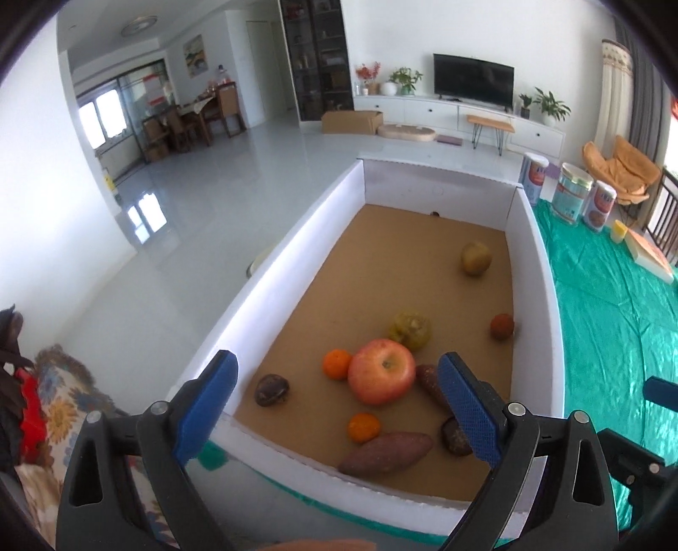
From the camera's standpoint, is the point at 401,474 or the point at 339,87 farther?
the point at 339,87

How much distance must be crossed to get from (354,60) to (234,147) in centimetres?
184.3

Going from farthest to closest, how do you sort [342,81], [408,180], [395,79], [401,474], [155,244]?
[342,81], [395,79], [155,244], [408,180], [401,474]

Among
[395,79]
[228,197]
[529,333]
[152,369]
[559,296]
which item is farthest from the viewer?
[395,79]

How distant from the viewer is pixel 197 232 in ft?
5.155

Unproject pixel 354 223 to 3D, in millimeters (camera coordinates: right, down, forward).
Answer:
(32, -103, 461)

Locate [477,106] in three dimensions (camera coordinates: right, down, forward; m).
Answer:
(1.467, -1.816, 1.971)

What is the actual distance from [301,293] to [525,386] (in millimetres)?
297

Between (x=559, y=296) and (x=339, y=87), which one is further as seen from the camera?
(x=339, y=87)

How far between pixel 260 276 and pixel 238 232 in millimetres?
1374

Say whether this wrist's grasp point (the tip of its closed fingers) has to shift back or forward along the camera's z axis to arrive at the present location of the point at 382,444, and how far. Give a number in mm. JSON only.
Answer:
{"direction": "forward", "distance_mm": 63}

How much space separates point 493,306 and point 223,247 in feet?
4.659

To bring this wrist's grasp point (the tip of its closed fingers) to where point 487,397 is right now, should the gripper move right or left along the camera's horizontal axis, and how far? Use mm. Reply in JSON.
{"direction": "right", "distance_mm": 51}

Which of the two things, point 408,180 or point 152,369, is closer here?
point 408,180

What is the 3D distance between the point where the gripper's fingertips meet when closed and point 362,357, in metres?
0.109

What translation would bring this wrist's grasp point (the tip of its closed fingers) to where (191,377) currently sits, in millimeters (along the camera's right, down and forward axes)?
(-119, 44, 51)

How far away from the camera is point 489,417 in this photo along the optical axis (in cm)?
6.2

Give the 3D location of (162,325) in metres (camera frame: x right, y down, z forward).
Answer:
(-0.840, 0.215, 1.057)

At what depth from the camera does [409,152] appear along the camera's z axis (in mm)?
2066

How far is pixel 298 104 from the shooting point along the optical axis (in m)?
2.835

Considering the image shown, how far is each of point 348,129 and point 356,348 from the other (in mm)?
2785

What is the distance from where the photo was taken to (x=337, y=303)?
345 mm

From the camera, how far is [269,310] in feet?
0.927

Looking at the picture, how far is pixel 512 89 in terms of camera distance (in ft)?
5.432

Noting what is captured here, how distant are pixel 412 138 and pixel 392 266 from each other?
241.4cm

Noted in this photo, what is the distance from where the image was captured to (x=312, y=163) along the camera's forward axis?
2.073 meters

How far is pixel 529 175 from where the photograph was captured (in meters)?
0.428
